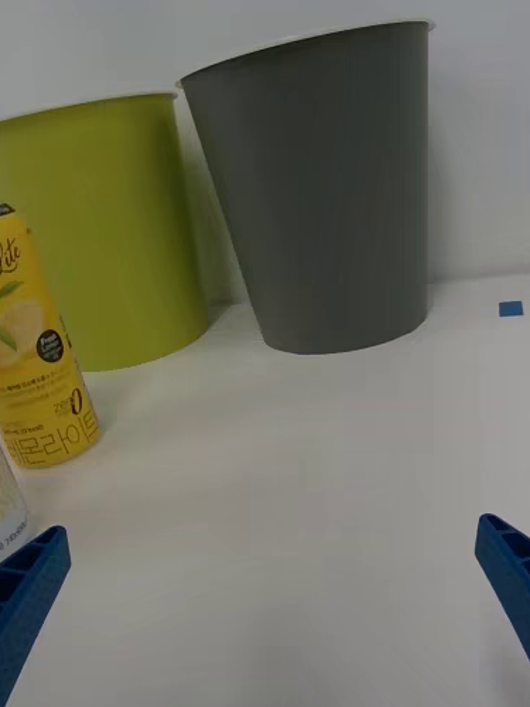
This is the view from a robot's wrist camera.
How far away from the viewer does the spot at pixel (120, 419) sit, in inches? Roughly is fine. 17 inches
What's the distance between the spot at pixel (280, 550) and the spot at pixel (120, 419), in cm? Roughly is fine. 21 centimeters
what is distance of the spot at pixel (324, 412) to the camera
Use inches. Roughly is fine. 15 inches
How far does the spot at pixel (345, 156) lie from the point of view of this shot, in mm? 397 millimeters
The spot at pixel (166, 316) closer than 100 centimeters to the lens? Yes
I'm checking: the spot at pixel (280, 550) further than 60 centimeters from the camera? No
